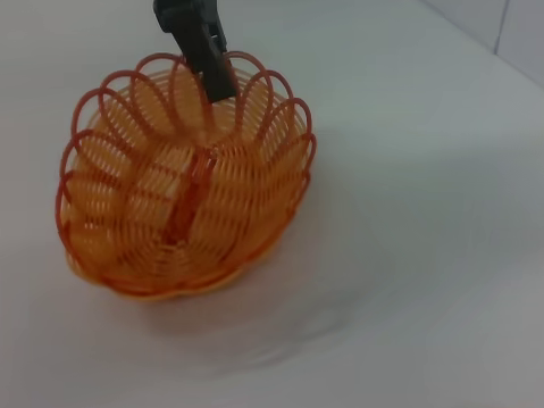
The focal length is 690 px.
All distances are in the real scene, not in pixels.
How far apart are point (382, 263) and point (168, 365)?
0.132 m

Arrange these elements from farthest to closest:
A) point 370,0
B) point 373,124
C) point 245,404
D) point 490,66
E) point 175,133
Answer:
point 370,0 → point 490,66 → point 373,124 → point 175,133 → point 245,404

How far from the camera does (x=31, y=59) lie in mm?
565

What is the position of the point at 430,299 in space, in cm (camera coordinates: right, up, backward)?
(8.5, -5.1, -37.0)

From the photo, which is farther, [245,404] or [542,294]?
[542,294]

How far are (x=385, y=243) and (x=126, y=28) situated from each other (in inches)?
13.37

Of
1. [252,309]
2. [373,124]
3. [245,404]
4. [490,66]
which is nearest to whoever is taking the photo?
[245,404]

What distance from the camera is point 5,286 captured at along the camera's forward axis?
0.370 metres

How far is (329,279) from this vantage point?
1.243ft

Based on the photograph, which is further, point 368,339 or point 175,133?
point 175,133

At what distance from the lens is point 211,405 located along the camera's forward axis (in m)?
0.316

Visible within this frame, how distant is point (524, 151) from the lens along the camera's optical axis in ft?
1.577

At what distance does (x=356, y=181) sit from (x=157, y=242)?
0.478ft

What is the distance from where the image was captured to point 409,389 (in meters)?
0.325

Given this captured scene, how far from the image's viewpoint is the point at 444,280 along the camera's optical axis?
1.249ft

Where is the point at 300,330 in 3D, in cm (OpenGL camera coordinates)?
(1.4, -6.4, -35.0)

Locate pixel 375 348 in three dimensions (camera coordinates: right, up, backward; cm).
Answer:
(5.1, -7.1, -34.2)

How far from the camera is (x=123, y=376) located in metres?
0.327

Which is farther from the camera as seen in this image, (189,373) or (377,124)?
(377,124)

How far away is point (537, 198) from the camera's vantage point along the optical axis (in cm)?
44.0

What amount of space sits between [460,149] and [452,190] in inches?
1.95

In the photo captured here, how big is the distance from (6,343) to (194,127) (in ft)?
0.510

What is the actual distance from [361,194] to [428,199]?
0.140ft
